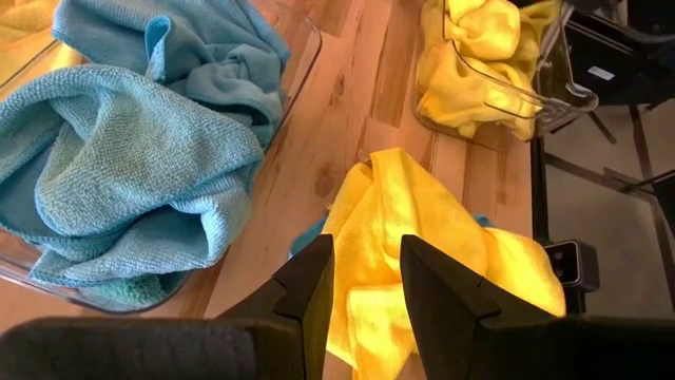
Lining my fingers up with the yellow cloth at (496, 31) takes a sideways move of 5.9 inches to the right.
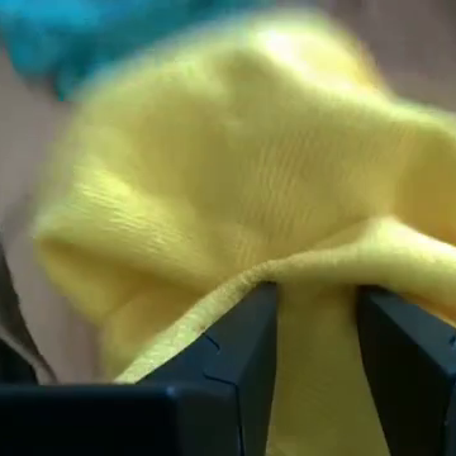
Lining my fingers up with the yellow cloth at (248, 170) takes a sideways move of 0.8 inches to the left.
